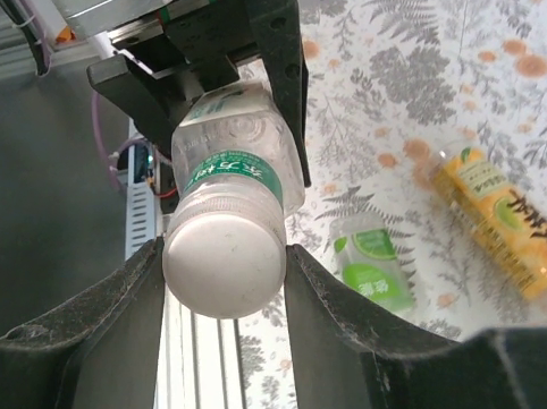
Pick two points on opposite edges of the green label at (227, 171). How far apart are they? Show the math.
Real size ≈ 3.4 cm
Opposite edges: (196, 167), (279, 180)
Size in pixels = √((279 - 196)² + (180 - 167)²) = 84 px
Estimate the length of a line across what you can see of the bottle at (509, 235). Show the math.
Real size ≈ 6.0 cm
Opposite edges: (489, 253), (538, 210)
Size in pixels = √((538 - 489)² + (253 - 210)²) = 65 px
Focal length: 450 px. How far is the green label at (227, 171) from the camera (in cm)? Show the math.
Depth = focal length × real size / size in pixels = 450 × 3.4 / 84 = 18.2 cm
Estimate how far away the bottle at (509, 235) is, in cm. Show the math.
Depth = focal length × real size / size in pixels = 450 × 6.0 / 65 = 41.5 cm
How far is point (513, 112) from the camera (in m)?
0.556
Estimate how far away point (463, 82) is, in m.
0.596
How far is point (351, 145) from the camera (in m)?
0.582
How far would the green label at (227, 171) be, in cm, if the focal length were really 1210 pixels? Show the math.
Depth = focal length × real size / size in pixels = 1210 × 3.4 / 84 = 49.0 cm
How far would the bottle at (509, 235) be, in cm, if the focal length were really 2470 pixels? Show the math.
Depth = focal length × real size / size in pixels = 2470 × 6.0 / 65 = 228.0 cm
